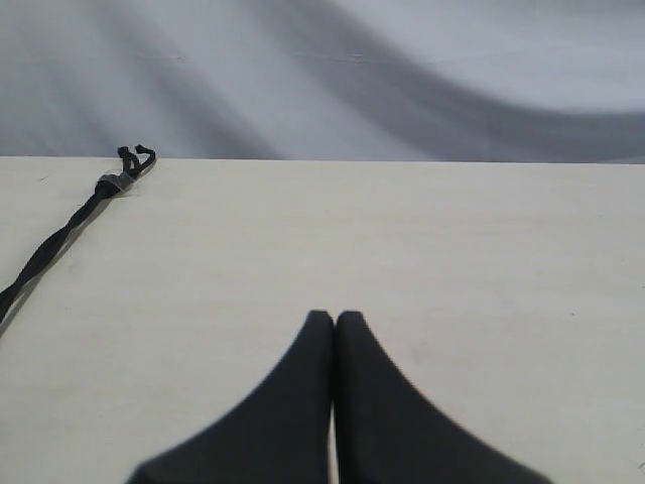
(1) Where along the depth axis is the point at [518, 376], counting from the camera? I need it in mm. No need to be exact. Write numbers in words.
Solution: Three hundred fifty-eight millimetres.
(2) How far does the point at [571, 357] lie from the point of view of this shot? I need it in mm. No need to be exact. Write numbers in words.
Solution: Three hundred seventy-three millimetres.
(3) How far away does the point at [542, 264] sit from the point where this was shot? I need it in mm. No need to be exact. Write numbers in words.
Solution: Four hundred seventy-five millimetres.
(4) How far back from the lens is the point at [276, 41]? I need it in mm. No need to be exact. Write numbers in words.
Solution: Eight hundred eighty-one millimetres.
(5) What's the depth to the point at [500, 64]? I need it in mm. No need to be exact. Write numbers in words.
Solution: Eight hundred seventy-two millimetres.
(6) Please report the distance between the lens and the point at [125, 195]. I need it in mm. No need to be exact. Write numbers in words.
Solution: Six hundred fifteen millimetres.
